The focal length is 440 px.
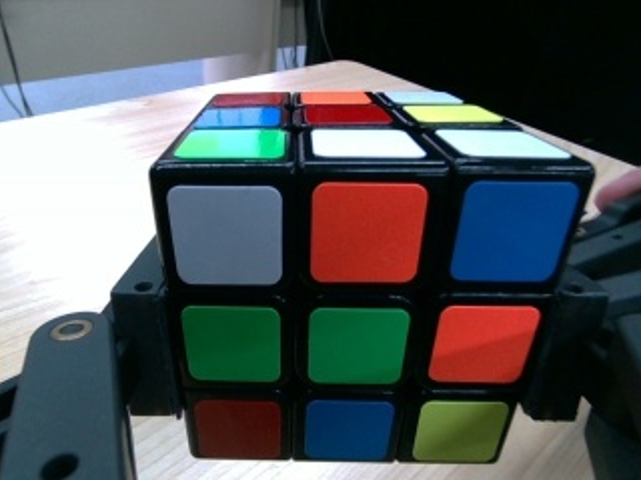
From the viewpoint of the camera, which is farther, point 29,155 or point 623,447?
point 29,155

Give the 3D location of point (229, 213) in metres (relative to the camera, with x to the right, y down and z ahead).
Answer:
(-0.013, -0.004, 0.063)

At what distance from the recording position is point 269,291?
6.9 centimetres

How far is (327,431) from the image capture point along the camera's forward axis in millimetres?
80

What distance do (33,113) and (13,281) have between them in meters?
1.41

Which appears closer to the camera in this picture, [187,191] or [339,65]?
[187,191]

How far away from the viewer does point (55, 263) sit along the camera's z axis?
0.833 ft

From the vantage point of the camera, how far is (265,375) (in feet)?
0.25

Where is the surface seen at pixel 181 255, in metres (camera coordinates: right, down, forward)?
(-0.022, 0.002, 0.066)

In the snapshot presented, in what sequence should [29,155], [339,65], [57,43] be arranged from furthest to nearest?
1. [57,43]
2. [339,65]
3. [29,155]

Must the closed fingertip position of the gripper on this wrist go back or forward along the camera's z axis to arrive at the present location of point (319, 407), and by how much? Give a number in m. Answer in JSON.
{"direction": "back", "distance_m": 0.034}

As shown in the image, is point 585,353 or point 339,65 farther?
point 339,65

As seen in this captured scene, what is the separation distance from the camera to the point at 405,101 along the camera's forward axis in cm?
9.8

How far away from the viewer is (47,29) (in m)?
1.25

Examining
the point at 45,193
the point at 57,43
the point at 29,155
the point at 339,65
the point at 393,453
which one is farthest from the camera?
the point at 57,43

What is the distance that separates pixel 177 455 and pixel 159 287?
13.8 centimetres

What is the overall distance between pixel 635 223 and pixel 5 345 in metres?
0.28

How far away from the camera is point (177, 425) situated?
18.7 cm

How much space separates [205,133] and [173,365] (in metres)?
0.04

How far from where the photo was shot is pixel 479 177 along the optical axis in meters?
0.06

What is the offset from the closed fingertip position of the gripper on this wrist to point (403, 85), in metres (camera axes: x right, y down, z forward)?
(0.110, -0.213, 0.487)

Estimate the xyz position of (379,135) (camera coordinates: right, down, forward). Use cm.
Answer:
(1.0, -1.8, 7.5)

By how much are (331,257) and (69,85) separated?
1.63m

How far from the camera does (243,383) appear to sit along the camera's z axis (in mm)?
76

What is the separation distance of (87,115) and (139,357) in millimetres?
433

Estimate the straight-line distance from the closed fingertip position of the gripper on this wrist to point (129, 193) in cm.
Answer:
26.1

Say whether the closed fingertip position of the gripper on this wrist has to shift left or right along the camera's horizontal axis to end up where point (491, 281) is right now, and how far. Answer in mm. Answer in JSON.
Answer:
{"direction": "right", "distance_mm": 24}
